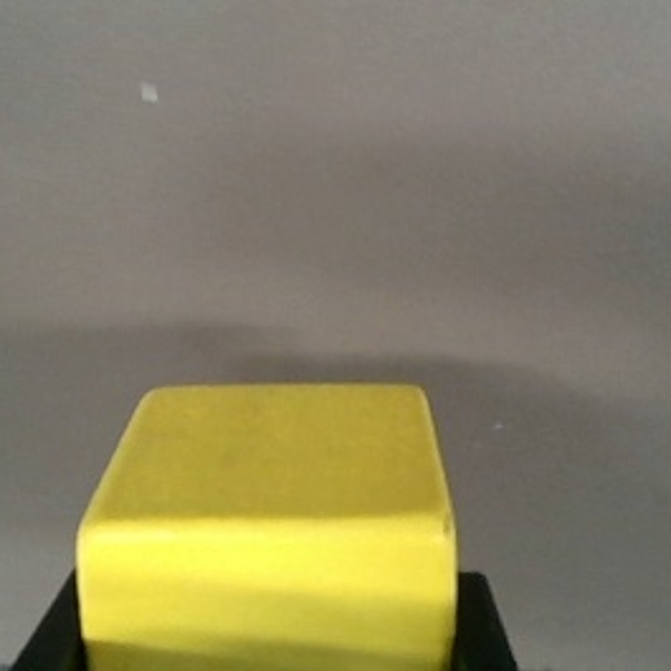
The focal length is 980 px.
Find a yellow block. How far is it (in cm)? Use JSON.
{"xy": [269, 533], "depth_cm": 13.2}
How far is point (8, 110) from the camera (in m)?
0.195
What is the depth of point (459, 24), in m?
0.190
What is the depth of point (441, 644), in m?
0.136
